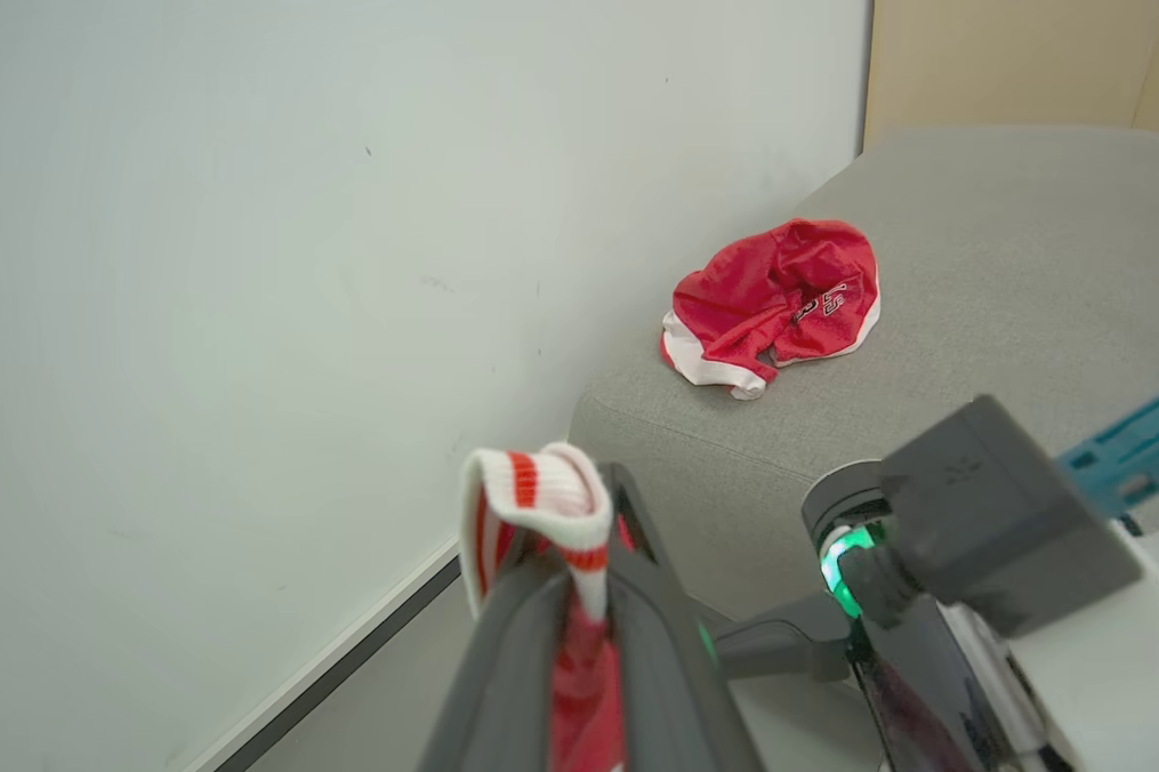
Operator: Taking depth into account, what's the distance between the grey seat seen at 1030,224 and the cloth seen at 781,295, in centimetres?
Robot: It comes to 34.7 cm.
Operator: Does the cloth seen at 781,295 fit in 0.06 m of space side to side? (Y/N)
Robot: N.
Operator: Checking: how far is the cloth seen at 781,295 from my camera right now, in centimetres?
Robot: Somewhere near 56.7 cm.
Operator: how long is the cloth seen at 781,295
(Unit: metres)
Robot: Looks like 0.235 m.
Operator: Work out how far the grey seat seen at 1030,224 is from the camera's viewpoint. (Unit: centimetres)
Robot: Its depth is about 63.3 cm.
